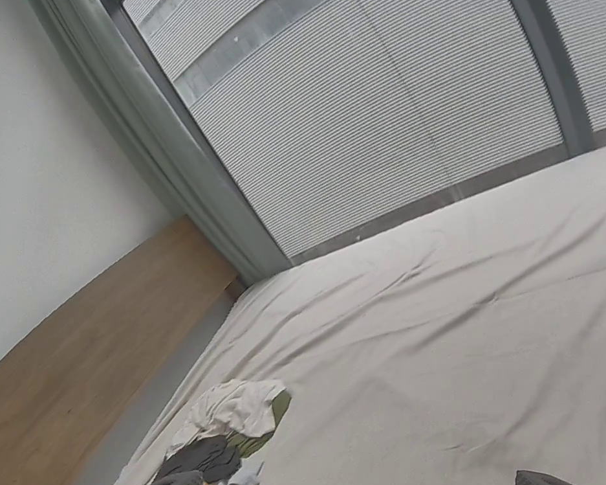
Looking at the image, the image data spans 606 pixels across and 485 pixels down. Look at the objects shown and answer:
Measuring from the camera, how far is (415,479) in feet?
1.189

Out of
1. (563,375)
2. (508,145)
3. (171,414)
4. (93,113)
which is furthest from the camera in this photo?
(93,113)

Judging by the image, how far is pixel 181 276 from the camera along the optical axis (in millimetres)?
1447

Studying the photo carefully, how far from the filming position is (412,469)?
379 millimetres

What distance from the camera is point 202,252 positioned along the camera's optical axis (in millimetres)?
1598

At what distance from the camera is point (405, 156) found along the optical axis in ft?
4.277

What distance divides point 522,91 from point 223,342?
4.830 ft

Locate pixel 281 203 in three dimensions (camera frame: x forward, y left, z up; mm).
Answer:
(1584, 101, 183)

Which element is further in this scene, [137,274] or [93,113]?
[93,113]

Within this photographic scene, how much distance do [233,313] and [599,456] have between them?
1.419 meters

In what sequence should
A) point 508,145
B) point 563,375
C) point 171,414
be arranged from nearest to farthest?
1. point 563,375
2. point 171,414
3. point 508,145

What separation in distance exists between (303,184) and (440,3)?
2.967 feet

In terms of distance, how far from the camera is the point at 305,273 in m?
1.398

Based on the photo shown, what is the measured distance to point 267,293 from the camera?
144.4cm

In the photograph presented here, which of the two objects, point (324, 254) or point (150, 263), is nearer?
point (150, 263)

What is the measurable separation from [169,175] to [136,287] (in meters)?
0.531

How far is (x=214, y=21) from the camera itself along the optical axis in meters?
1.356

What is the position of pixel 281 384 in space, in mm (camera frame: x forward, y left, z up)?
(750, 59, -330)

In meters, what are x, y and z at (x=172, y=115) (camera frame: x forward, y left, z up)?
(1.425, 0.568, 0.555)

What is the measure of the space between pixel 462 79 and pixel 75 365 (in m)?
1.645

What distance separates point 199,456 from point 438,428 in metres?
0.527

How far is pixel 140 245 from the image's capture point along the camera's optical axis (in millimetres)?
1372
